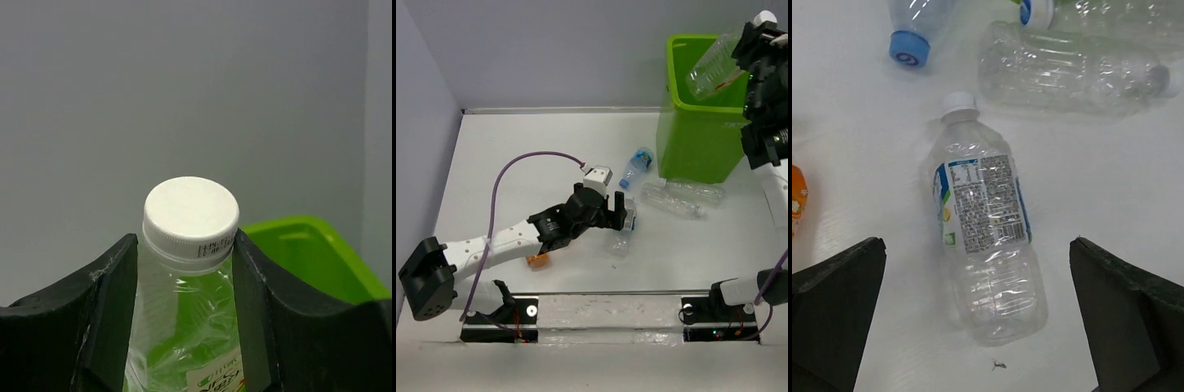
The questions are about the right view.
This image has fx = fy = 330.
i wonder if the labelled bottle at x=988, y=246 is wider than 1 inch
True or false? true
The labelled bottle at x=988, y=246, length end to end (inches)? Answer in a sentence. The overall length of the labelled bottle at x=988, y=246 works out to 7.8 inches.
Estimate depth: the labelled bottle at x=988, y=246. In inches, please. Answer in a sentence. Along the camera's viewing axis, the labelled bottle at x=988, y=246 is 9.2 inches out.
